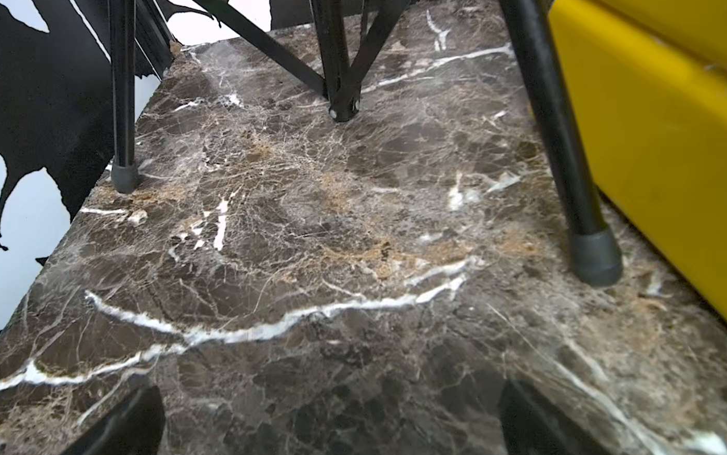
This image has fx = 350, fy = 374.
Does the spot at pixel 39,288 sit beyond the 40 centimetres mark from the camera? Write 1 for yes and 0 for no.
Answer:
0
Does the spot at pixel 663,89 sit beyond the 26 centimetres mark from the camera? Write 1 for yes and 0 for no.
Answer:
0
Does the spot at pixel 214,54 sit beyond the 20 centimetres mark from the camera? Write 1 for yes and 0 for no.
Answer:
1
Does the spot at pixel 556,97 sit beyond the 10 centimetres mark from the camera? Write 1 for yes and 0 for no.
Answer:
1
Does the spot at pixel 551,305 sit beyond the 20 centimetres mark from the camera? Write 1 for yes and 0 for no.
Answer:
0
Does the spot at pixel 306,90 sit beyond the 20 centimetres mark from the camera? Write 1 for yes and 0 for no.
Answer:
1
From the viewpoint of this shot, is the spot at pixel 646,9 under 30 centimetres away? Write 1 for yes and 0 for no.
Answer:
1
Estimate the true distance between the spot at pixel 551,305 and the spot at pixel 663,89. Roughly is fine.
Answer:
9 centimetres
